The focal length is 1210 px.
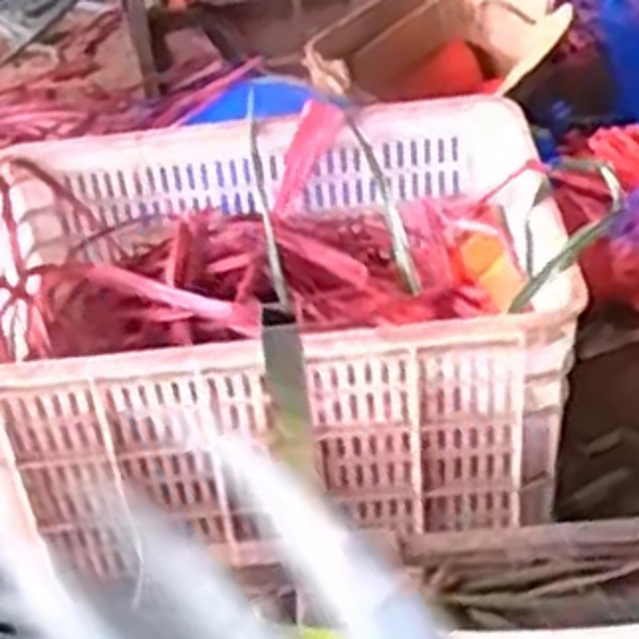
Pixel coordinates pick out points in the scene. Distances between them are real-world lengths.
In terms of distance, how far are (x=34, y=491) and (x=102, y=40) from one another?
3.366 feet

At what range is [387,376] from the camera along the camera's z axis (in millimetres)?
939

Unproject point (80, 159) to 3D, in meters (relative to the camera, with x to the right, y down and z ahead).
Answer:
(-0.226, -0.151, 1.136)

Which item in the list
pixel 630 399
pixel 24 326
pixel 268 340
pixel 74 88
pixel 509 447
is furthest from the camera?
pixel 74 88

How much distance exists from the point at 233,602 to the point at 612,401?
831 mm

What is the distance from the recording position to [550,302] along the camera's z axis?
92.1cm

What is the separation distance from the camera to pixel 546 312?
35.98 inches

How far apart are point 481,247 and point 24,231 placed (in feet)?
1.45

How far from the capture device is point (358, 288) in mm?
1141

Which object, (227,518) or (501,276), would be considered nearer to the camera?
(227,518)

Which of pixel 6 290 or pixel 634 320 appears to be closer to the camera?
pixel 6 290

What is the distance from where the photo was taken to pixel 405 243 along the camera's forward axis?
1.17m

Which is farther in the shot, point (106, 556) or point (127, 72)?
point (127, 72)

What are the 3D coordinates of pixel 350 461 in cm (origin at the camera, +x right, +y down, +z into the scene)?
(2.5, 11.7, 99.6)

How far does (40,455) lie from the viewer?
3.150 feet

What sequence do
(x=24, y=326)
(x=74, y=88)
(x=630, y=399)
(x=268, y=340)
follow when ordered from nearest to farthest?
(x=268, y=340) < (x=24, y=326) < (x=630, y=399) < (x=74, y=88)

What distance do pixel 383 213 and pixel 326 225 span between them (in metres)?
0.06

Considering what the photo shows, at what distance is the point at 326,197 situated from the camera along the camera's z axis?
1.17 metres

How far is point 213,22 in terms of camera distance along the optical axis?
1969 mm

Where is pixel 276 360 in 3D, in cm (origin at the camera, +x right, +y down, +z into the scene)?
(-3.3, 3.1, 92.0)

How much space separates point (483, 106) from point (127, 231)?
35.5 centimetres

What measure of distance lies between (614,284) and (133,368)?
0.63m

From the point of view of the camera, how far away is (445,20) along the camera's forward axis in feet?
5.41
